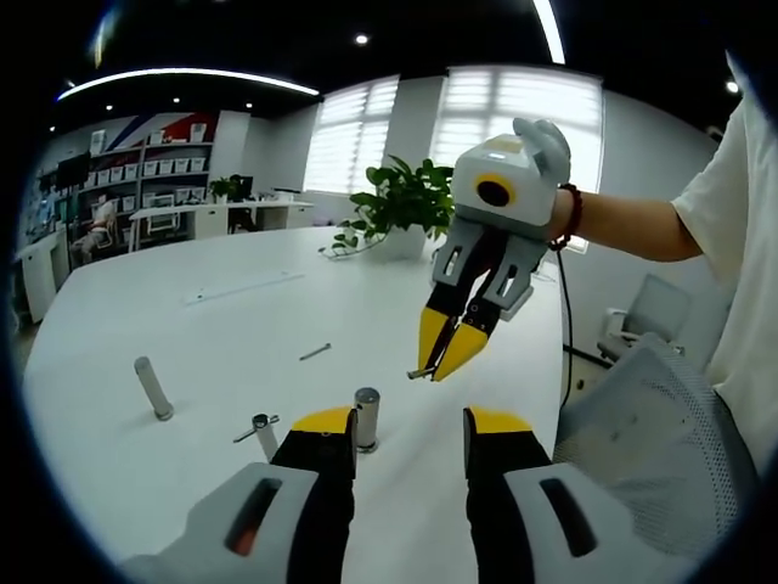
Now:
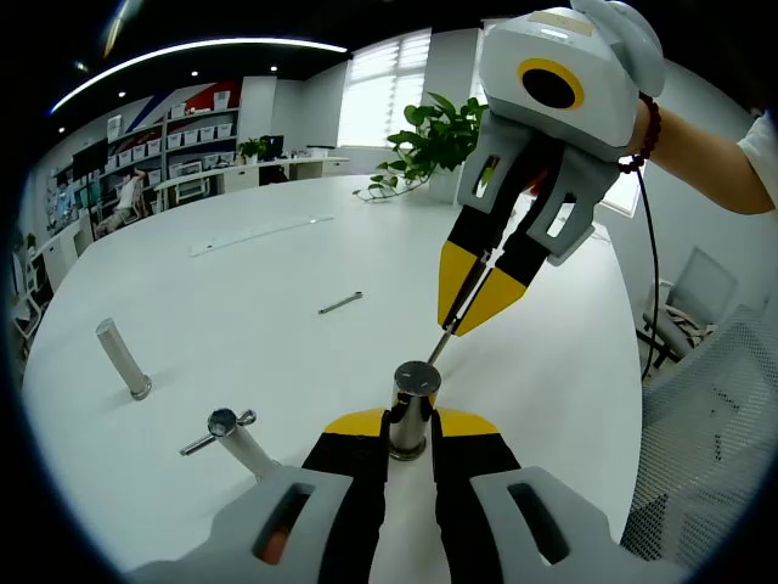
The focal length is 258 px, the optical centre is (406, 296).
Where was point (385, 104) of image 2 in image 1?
[351, 150]
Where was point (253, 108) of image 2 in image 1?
[226, 145]
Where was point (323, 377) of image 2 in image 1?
[309, 403]
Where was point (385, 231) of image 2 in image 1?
[348, 290]
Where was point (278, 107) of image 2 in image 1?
[250, 146]
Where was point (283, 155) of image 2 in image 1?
[251, 196]
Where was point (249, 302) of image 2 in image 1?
[245, 349]
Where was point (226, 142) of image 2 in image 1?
[198, 177]
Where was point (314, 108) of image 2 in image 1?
[283, 150]
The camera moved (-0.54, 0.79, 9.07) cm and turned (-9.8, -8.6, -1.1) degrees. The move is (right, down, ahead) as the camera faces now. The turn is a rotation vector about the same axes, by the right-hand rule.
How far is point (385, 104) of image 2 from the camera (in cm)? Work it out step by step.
In image 1: (351, 150)
Lens distortion: too large to triangulate
Depth by eye ~ 274.2 cm
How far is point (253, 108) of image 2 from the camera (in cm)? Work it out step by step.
In image 1: (226, 145)
Lens distortion: too large to triangulate
Depth by eye ~ 320.8 cm
